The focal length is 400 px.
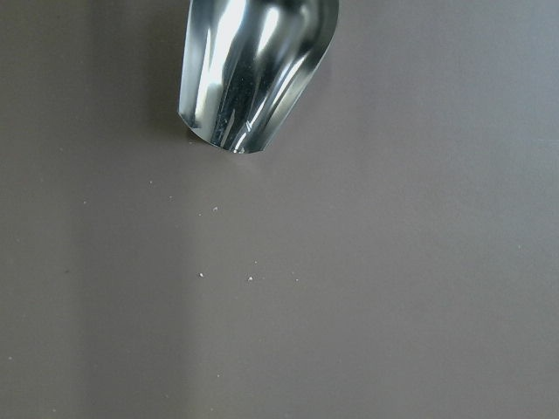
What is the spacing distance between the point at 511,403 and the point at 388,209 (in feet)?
0.669

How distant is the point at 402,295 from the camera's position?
33.2 cm

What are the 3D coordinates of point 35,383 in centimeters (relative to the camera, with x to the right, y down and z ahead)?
(-20.4, 14.6, 33.4)

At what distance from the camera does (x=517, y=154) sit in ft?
1.049

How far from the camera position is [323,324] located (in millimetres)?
334

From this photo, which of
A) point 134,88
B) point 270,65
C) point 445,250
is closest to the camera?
point 270,65

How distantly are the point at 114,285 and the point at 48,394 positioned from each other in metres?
0.112

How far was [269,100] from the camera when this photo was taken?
0.291 metres

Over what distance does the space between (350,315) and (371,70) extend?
196 millimetres

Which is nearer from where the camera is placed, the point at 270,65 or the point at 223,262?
the point at 270,65

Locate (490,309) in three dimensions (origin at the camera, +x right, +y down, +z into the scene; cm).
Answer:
(17.5, 8.4, 33.6)

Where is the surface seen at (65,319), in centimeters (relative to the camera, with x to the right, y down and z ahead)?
(-17.5, 9.0, 32.8)

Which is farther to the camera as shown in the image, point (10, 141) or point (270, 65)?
point (10, 141)

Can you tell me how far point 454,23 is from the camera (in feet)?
1.003

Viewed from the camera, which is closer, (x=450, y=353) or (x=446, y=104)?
(x=446, y=104)

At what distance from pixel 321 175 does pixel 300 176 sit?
0.017 metres

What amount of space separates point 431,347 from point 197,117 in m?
0.266

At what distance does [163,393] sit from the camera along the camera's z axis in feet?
1.109

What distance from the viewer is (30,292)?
12.76 inches

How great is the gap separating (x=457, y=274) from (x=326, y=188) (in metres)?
0.130

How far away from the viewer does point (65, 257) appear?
0.321 metres

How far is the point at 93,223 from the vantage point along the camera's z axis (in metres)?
0.318

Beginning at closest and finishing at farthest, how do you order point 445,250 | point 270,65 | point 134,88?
point 270,65, point 134,88, point 445,250
